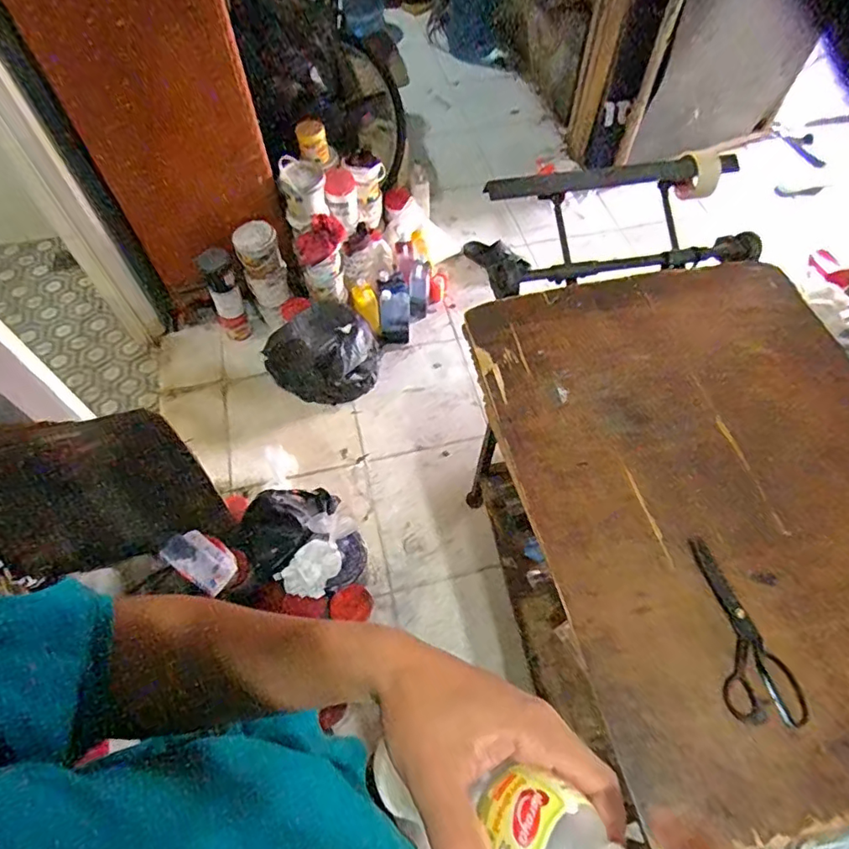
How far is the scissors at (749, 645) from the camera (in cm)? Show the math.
Opposite edges: (688, 542), (808, 721)
Physical span across the line of sight ≈ 26.6 cm
Apparent span = √((808 − 688)² + (721 − 542)²) = 216 px
Focal length ≈ 540 px
Distance from the camera = focal length × physical span ÷ apparent span = 540 × 26.6 ÷ 216 = 66.5 cm
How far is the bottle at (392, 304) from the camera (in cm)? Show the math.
Opposite edges: (395, 272), (398, 344)
Physical span across the line of sight ≈ 24.5 cm
Apparent span = √((398 − 395)² + (344 − 272)²) = 72 px
Distance from the camera = focal length × physical span ÷ apparent span = 540 × 24.5 ÷ 72 = 183.8 cm
